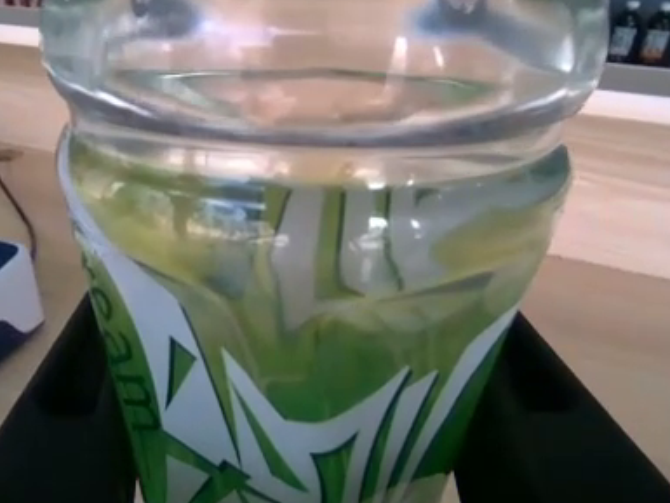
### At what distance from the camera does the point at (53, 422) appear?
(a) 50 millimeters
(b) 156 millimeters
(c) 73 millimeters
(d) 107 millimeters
c

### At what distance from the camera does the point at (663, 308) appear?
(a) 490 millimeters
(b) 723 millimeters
a

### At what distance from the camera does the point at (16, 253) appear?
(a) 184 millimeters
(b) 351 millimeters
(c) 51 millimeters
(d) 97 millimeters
b

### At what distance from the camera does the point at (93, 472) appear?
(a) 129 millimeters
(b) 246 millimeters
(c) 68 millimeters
c

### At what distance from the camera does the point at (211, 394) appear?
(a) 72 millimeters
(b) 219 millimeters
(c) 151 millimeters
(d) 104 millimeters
a

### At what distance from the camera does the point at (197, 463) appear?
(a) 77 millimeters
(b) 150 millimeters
a

